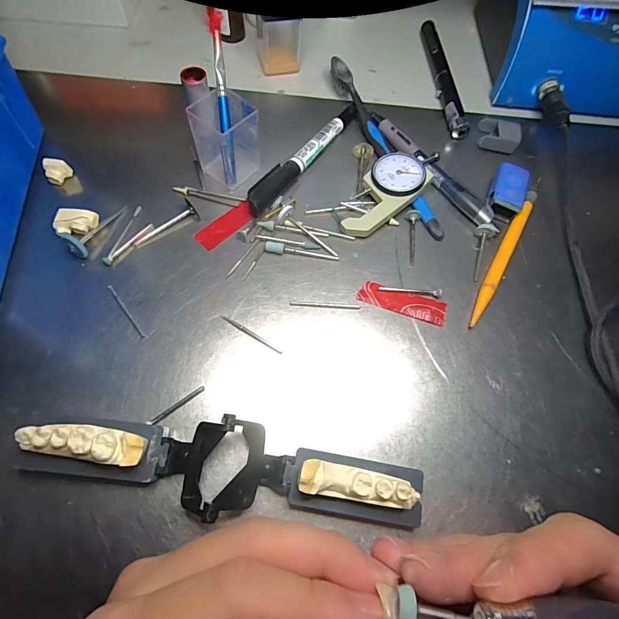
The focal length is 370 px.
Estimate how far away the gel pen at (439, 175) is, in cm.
27.6
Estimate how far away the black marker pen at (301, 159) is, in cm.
27.4
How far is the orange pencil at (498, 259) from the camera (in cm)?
24.9
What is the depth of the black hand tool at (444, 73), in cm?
32.5
